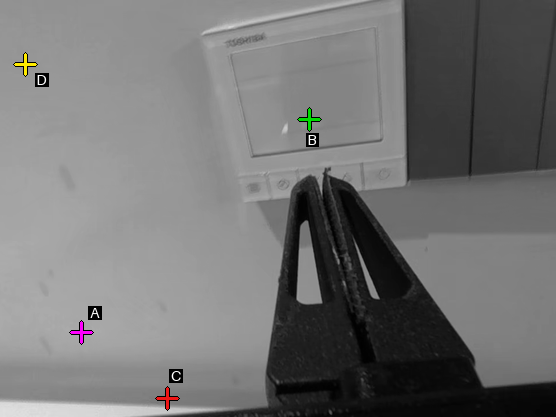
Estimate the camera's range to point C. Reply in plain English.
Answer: That's 30.6 cm.
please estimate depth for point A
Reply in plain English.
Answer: Roughly 28.0 cm.
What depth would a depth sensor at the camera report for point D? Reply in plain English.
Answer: I'd say 18.6 cm.
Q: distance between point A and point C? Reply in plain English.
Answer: I'd say 9.0 cm.
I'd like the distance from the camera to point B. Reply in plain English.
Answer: The depth is 16.9 cm.
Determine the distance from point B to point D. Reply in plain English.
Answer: Looks like 14.7 cm.
